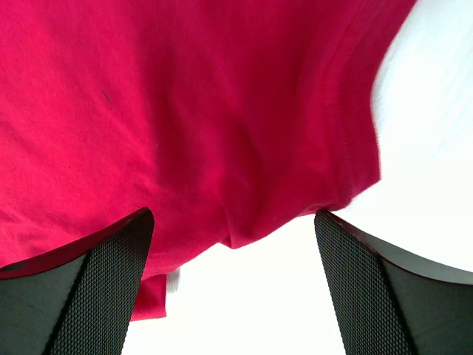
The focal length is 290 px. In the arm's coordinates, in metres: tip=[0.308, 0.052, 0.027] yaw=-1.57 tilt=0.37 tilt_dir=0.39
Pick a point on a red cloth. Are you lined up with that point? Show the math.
Red cloth: pixel (217, 114)
Going straight down, the gripper lands at: (232, 211)
Gap right in the picture: about -0.009 m
Gap up in the picture: about 0.048 m
Picture right, in the arm's axes = (cos(yaw), sin(yaw)) = (cos(-1.57), sin(-1.57)) = (0.001, -1.000)
Picture up, in the arm's axes = (-sin(yaw), cos(yaw)) = (1.000, 0.001)
Move = gap right * picture right + gap up * picture up = -0.009 * (0.001, -1.000) + 0.048 * (1.000, 0.001) = (0.048, 0.009) m
New position = tip + move = (0.308, 0.052) + (0.048, 0.009) = (0.356, 0.061) m
Distance to move = sqrt(0.048^2 + 0.009^2) = 0.049 m
Lined up (within 0.02 m)? 0.049 >= 0.02, so no
